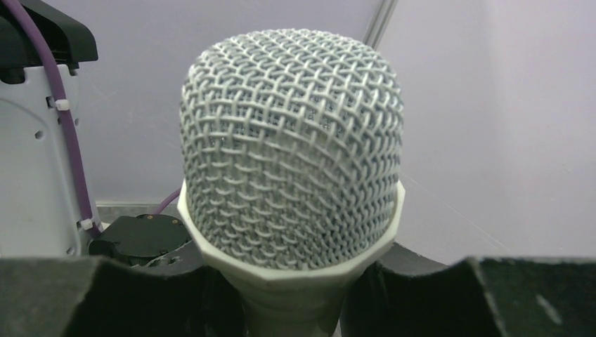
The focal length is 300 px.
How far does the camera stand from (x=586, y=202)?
43.7 cm

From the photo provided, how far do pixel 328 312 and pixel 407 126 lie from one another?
2.167ft

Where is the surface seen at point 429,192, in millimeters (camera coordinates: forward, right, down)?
(633, 277, 47)

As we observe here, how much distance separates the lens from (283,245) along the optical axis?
60 millimetres

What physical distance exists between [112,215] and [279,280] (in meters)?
0.654

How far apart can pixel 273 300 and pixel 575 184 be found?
564mm

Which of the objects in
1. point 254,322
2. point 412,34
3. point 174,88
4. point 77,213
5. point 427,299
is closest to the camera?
point 427,299

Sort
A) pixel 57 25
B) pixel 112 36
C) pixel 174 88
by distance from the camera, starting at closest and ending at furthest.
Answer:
pixel 57 25
pixel 112 36
pixel 174 88

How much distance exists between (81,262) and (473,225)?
63.7 cm

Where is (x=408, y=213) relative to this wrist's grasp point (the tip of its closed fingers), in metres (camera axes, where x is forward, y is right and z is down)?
(0.518, 0.248, 0.079)

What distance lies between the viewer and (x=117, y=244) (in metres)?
0.229

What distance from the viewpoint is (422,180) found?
648 mm

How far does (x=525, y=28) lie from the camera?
509mm

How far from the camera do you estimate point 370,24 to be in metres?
0.757

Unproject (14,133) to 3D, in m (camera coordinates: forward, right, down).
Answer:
(0.186, -0.174, -0.023)

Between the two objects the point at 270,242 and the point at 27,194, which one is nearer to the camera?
the point at 270,242

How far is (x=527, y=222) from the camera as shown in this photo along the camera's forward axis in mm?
492

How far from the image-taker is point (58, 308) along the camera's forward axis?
0.031 m

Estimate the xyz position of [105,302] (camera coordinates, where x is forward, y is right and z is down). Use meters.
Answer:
(0.034, -0.022, 0.015)

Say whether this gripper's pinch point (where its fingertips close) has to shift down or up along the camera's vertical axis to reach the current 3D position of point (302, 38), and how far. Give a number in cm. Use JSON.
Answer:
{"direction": "up", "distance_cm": 4.3}

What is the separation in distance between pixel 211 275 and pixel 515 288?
0.179 feet

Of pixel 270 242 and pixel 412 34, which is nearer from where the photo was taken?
pixel 270 242

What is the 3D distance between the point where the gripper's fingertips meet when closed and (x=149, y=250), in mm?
143

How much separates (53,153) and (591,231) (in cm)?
63.8

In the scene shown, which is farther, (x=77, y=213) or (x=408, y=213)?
(x=408, y=213)

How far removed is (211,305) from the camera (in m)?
0.063

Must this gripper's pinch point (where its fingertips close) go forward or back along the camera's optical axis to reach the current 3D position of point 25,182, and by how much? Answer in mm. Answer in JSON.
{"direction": "forward", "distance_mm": 51}
